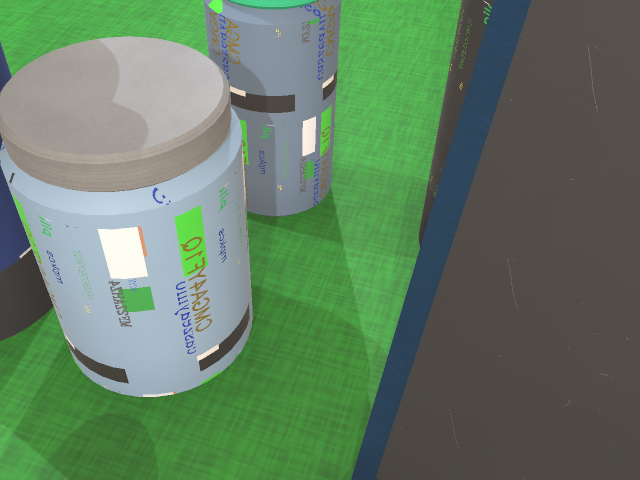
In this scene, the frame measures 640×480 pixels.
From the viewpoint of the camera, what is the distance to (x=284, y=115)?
1.077ft

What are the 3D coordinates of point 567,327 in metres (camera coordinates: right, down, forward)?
(0.069, 0.024, 0.187)

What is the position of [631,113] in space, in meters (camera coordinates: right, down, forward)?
(0.073, -0.030, 0.159)

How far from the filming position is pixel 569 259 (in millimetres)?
180

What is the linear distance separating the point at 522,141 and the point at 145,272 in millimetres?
134

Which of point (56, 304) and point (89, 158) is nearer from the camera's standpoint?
point (89, 158)

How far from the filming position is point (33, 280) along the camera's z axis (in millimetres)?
311

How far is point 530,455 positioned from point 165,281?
5.35 inches

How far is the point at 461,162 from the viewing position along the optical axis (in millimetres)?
186

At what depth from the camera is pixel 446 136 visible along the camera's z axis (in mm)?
310

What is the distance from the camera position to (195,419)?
0.947ft

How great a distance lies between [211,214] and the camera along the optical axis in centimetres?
23.7

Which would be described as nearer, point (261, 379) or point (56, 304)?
point (56, 304)

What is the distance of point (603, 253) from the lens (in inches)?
6.86

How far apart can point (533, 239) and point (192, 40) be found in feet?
1.333

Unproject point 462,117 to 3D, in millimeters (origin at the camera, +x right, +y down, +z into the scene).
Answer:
(38, -33, 181)

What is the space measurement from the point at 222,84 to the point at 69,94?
0.052m

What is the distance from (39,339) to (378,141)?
23.5 cm

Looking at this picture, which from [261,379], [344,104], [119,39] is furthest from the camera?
[344,104]

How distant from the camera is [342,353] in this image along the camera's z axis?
1.036ft

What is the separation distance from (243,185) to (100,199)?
0.198 ft

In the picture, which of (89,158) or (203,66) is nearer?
(89,158)

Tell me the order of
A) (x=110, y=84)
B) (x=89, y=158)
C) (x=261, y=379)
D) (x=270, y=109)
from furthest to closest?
(x=270, y=109) > (x=261, y=379) > (x=110, y=84) > (x=89, y=158)
